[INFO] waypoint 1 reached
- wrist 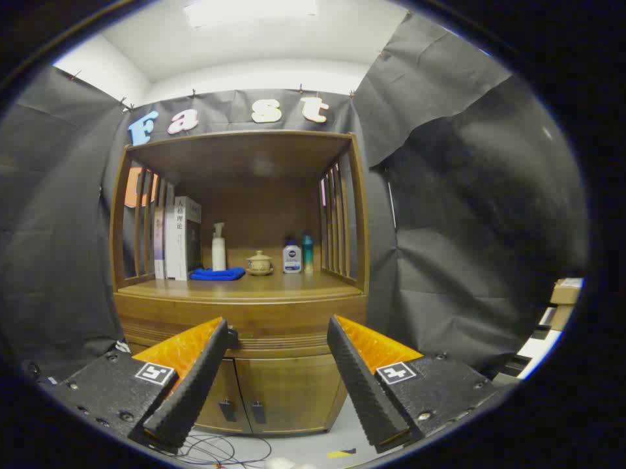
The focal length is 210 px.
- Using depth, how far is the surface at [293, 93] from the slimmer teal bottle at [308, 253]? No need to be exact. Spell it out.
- One hundred thirty-three centimetres.
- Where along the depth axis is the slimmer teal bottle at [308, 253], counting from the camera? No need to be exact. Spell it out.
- Seventy-one centimetres.
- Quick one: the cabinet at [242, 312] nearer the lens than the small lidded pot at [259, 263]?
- Yes.
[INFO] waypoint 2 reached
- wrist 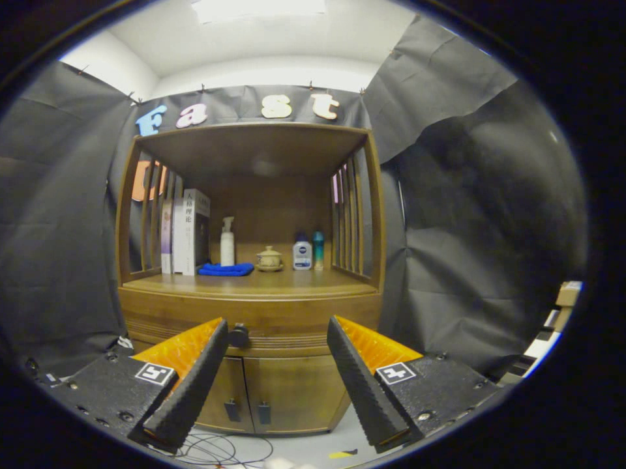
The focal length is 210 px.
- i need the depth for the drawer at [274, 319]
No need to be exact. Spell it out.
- Thirty-four centimetres.
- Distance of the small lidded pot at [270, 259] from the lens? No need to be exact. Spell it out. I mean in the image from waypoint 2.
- Sixty-two centimetres.
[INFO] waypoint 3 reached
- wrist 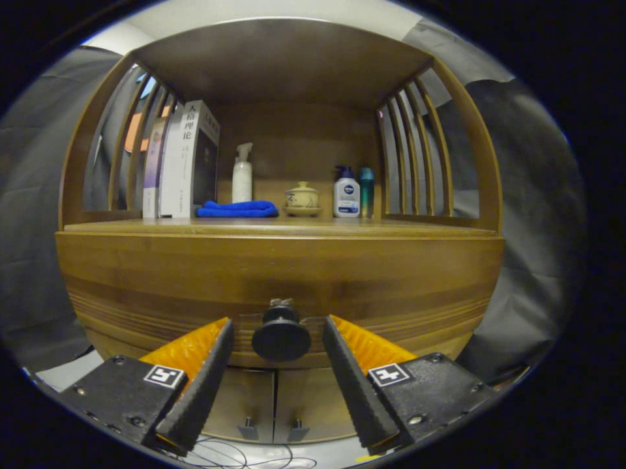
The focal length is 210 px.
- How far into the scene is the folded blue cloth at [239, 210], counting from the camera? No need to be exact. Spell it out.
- Thirty-four centimetres.
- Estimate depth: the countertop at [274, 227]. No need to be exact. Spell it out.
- Fifteen centimetres.
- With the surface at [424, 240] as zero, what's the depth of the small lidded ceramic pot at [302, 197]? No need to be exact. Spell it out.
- Twenty-six centimetres.
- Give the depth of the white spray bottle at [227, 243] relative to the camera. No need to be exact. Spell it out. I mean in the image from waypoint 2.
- Sixty-two centimetres.
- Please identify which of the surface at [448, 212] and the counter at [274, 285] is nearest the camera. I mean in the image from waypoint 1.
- The counter at [274, 285].
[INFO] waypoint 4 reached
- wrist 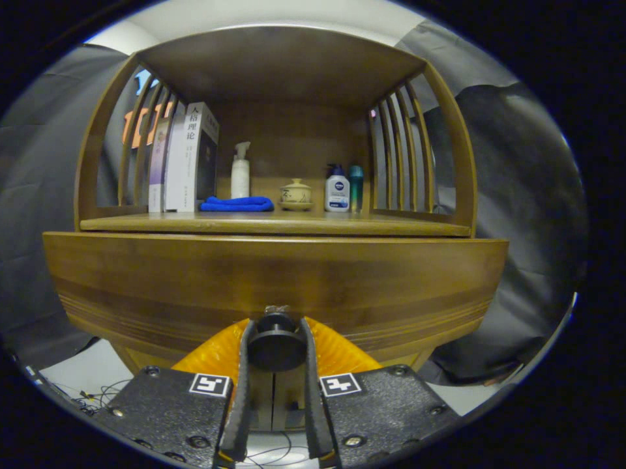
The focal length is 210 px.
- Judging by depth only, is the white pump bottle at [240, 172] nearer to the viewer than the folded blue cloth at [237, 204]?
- No.
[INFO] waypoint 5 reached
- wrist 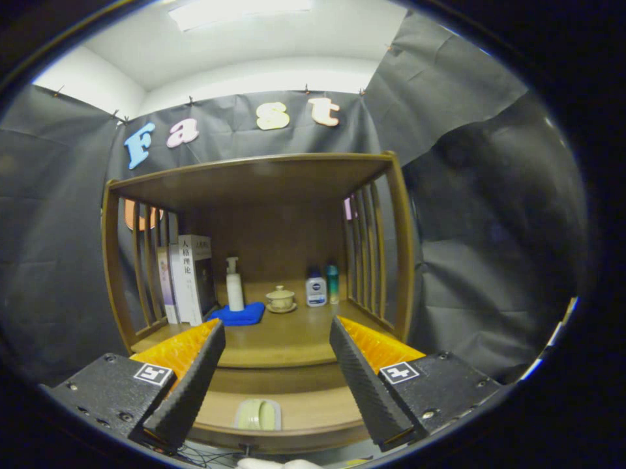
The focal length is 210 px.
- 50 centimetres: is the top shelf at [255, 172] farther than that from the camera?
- No.
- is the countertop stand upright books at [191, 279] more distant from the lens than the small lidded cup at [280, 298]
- No.
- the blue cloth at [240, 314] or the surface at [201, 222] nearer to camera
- The blue cloth at [240, 314].
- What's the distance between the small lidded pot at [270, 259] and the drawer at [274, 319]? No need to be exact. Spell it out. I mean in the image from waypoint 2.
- Thirty centimetres.
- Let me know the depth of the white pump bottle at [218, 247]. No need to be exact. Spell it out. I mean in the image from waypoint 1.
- Sixty-two centimetres.
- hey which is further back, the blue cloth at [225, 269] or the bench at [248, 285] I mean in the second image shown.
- The blue cloth.
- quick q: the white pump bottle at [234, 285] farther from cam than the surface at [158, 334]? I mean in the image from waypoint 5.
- Yes.
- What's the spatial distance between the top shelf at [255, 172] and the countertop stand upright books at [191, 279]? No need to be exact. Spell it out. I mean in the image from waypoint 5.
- Thirty-two centimetres.
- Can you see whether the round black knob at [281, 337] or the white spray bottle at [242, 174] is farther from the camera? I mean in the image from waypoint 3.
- The white spray bottle.
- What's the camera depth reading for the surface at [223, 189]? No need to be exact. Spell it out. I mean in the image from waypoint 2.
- Sixty-seven centimetres.
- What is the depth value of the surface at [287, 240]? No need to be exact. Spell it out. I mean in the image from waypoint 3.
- Fourteen centimetres.
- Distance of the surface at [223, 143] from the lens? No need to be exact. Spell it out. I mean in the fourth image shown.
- Forty-seven centimetres.
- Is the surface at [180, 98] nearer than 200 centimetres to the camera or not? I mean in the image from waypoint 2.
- Yes.
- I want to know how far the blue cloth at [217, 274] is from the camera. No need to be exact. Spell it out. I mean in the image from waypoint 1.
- Fifty-two centimetres.
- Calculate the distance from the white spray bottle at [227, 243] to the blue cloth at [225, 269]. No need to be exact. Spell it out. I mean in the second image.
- Thirteen centimetres.
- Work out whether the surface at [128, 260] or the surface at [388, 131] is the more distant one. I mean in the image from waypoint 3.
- The surface at [388, 131].
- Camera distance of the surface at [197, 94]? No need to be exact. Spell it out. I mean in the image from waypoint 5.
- One hundred two centimetres.
